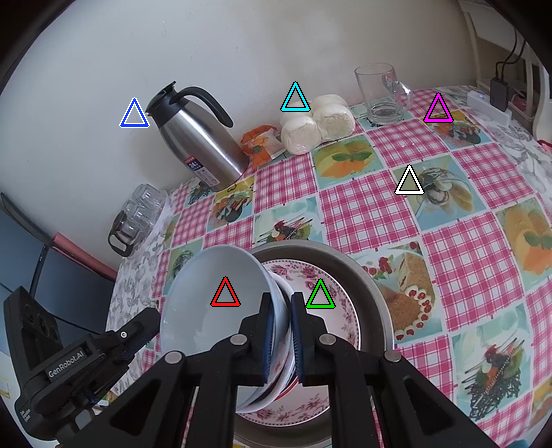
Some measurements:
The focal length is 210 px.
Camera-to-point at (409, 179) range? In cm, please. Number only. 26.1
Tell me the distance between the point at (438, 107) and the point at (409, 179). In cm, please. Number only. 24.8
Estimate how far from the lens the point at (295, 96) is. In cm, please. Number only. 43.7
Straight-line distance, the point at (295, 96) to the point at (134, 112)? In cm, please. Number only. 45.9
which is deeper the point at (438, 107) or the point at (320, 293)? point at (438, 107)
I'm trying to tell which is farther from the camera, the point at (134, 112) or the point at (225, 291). point at (134, 112)
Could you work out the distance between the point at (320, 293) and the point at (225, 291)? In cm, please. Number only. 10.2
